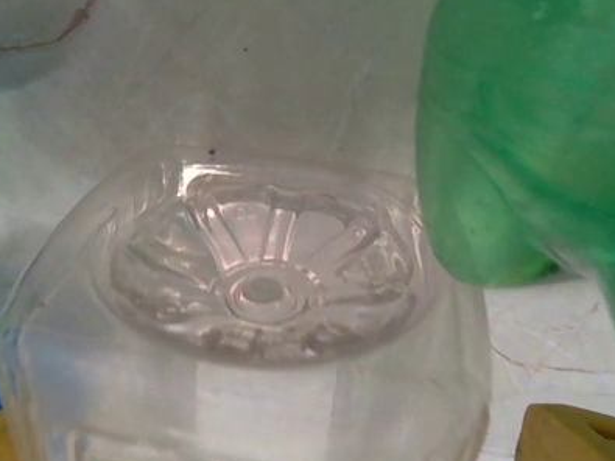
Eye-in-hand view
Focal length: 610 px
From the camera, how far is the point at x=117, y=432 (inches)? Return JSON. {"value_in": 2.6}
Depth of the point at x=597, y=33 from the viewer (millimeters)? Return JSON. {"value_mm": 84}
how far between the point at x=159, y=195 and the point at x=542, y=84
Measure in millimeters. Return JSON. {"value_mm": 65}
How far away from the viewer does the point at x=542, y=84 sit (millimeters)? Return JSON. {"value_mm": 87}
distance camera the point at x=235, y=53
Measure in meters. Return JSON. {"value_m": 0.099}
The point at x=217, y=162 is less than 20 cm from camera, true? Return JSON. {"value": true}
